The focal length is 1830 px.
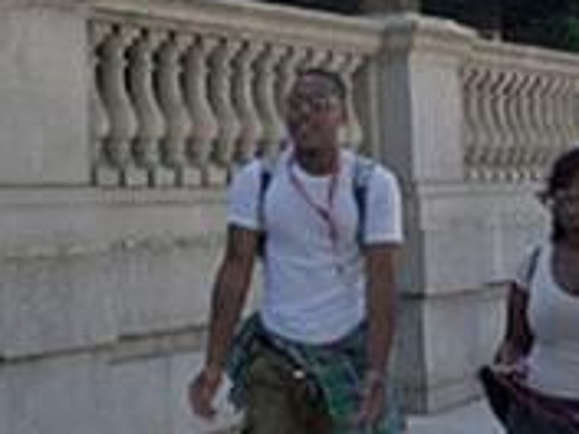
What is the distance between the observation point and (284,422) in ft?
16.0

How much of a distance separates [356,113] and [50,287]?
3516mm

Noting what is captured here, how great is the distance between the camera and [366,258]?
16.3 ft

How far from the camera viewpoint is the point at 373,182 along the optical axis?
5030mm

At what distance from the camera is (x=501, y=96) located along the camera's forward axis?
11925 millimetres

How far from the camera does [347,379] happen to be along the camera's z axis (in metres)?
4.88

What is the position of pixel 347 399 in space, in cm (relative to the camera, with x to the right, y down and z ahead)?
(15, 48, 486)

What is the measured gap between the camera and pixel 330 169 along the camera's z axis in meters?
5.03

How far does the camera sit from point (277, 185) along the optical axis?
507 centimetres

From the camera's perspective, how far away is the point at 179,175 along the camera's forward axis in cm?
808

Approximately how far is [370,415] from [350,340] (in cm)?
22

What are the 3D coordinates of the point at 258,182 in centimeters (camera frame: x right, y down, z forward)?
(-9, -10, 509)

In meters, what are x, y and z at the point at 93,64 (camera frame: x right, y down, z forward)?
(-0.82, -0.64, 7.70)

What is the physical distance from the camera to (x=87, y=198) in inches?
284

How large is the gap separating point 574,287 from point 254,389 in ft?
2.92

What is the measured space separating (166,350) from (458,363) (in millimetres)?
3192
